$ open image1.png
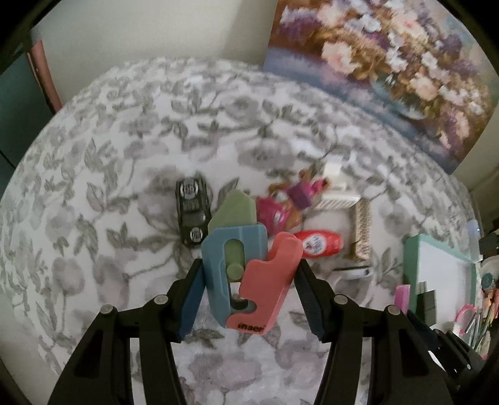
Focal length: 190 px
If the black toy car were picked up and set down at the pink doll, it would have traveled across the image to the right.
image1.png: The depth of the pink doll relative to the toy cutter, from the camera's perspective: farther.
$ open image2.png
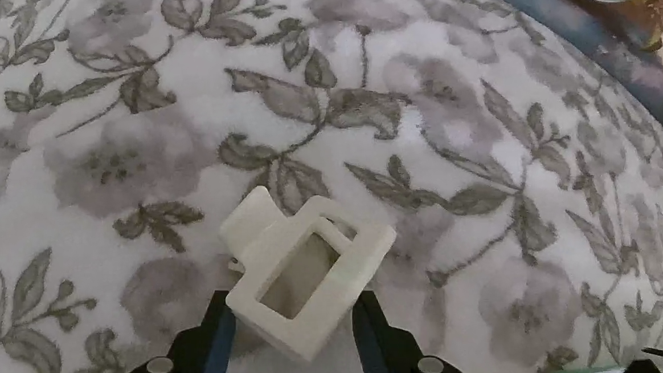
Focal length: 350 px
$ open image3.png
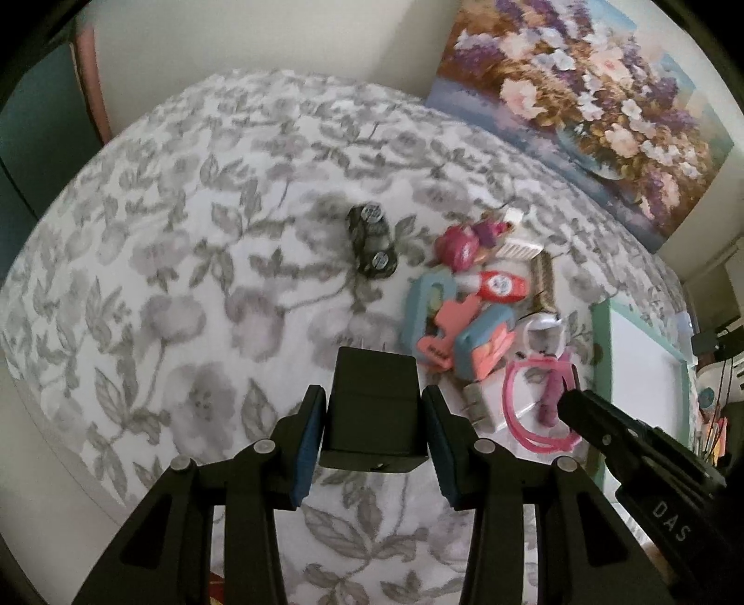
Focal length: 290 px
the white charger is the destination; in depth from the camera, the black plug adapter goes farther
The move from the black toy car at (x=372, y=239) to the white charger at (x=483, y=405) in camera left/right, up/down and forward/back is 3.2 inches right, 5.0 inches down and 1.5 inches back.
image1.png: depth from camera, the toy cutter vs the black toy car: closer
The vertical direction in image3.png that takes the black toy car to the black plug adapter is down.
